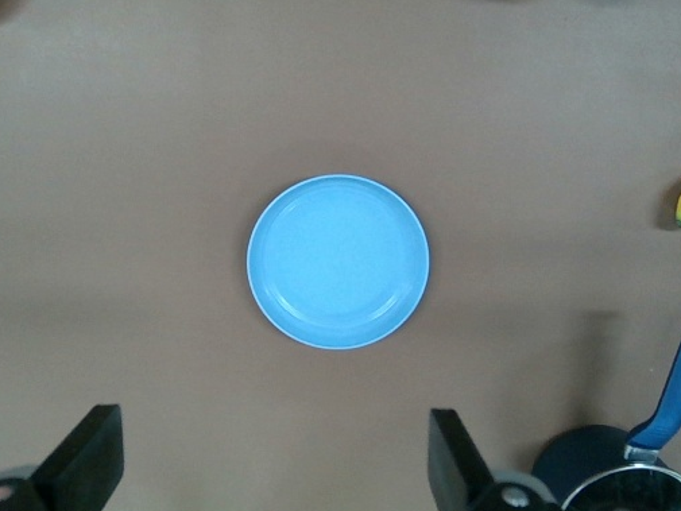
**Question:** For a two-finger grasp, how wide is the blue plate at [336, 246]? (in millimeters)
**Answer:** 199 millimeters

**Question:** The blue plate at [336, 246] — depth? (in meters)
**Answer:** 0.583 meters

